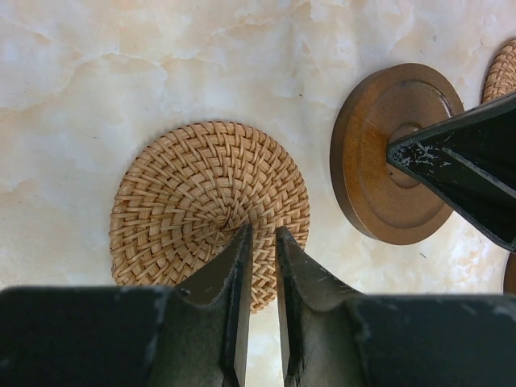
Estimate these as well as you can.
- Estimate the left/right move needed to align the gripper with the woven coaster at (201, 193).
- 3 cm to the left, roughly.
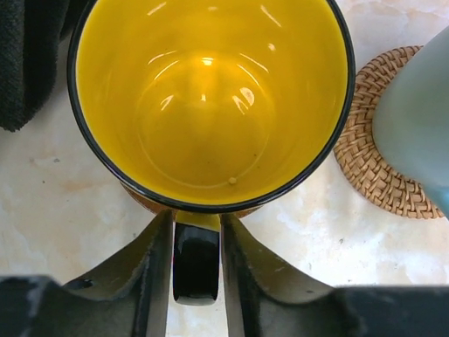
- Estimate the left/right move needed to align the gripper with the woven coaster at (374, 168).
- 10 cm to the right, roughly.
